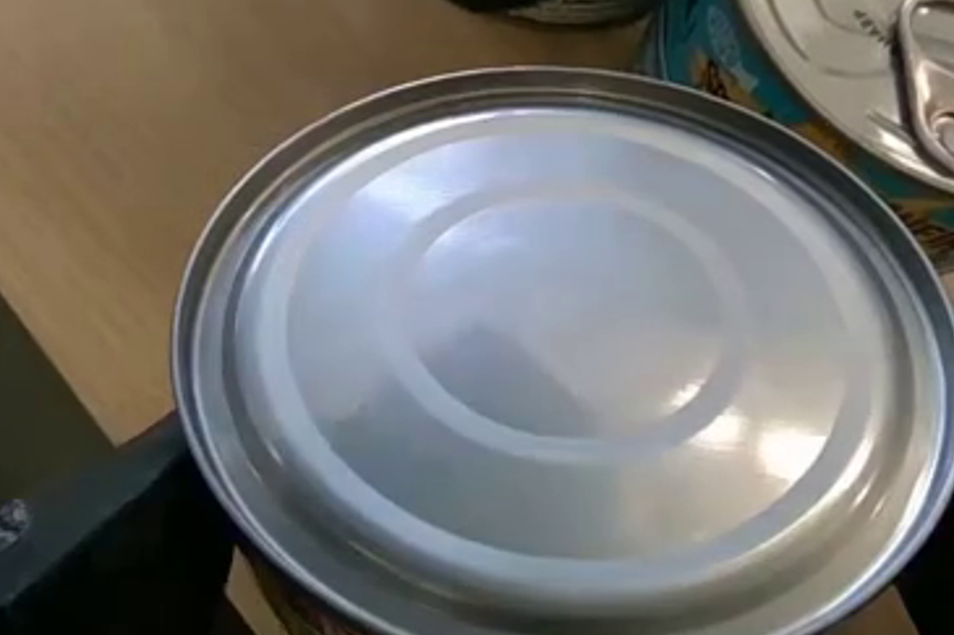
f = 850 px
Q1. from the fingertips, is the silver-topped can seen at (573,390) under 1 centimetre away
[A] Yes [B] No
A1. [B] No

